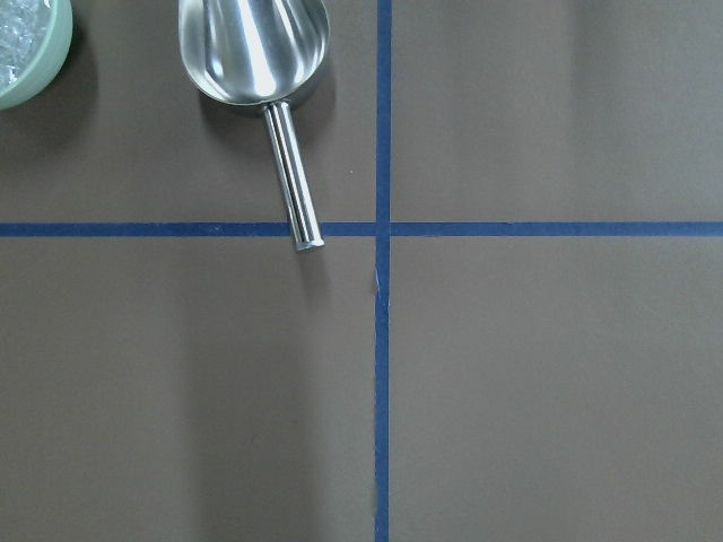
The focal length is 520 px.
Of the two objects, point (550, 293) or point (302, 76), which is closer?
point (302, 76)

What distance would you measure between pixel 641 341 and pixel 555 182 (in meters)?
0.13

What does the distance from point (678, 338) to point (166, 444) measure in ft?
1.23

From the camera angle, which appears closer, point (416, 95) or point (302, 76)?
point (302, 76)

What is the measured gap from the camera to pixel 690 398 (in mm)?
370

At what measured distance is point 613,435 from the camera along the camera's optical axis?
0.37 metres

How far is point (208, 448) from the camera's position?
37.7 cm

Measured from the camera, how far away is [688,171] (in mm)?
368

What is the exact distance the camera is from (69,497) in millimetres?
379

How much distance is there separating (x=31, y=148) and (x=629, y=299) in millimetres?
442

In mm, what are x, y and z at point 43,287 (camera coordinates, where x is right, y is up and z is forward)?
(-231, -13, 377)

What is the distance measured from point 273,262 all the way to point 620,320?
0.819ft

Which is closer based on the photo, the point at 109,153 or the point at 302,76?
the point at 302,76

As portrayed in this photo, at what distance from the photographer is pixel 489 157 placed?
0.37 meters

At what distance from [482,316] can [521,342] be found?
33 mm

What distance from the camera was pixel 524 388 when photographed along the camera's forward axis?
372 mm

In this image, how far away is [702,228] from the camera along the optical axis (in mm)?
368

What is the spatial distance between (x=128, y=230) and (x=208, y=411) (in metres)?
0.14

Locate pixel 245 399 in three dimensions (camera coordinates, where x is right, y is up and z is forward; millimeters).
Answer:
(-84, -93, 376)

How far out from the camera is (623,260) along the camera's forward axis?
0.37m

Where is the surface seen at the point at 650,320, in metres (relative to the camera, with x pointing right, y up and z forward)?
(0.203, -0.036, 0.369)
